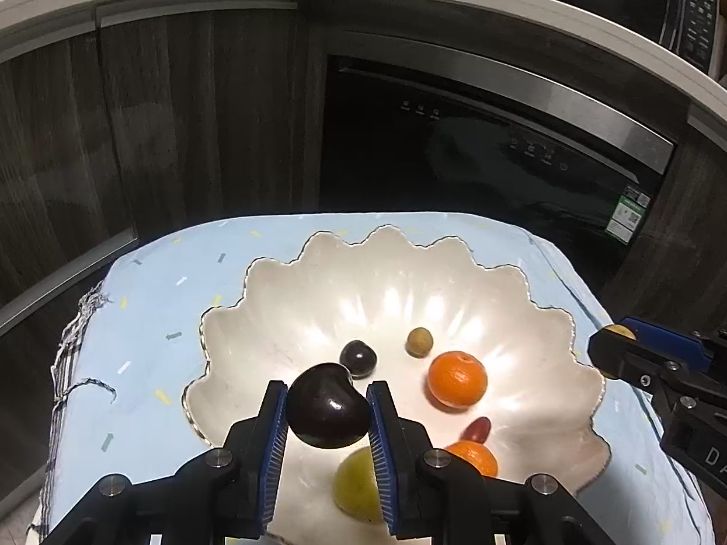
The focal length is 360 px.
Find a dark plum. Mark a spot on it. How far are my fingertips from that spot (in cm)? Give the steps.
Where the fingertips would meet: at (323, 395), depth ≈ 13.1 cm
Dark plum: at (327, 408), depth ≈ 10.6 cm
Forward = object depth - fingertip depth = 10.6 - 13.1 = -2.5 cm
Right of the fingertips ≈ 0.1 cm
Down from the fingertips ≈ -0.2 cm
Distance = √(forward² + right² + down²) = √((-2.5)² + 0.1² + (-0.2)²) = 2.5 cm
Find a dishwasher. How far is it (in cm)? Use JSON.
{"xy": [477, 149], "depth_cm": 48.0}
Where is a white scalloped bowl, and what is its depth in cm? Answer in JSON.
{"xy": [389, 276], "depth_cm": 31.0}
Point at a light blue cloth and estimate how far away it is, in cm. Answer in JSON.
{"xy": [144, 346], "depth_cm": 28.0}
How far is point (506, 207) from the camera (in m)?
0.504
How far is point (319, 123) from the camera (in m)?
0.646
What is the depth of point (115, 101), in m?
0.354
